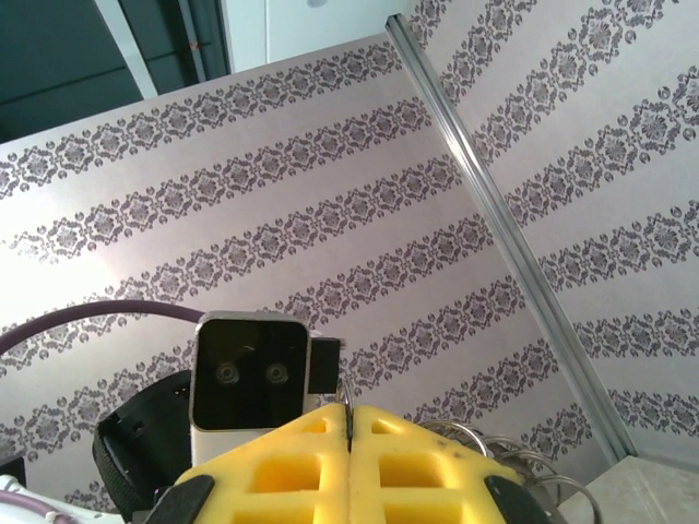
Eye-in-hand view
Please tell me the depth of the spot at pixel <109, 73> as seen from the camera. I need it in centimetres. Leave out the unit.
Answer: 288.1
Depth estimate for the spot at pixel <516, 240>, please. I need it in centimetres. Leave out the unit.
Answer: 82.3
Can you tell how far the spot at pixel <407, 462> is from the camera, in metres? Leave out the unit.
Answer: 0.071
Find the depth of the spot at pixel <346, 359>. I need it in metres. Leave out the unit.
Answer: 0.742
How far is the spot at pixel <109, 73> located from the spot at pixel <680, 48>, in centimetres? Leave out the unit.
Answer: 330.6
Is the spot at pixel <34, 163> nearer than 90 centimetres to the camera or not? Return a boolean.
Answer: True
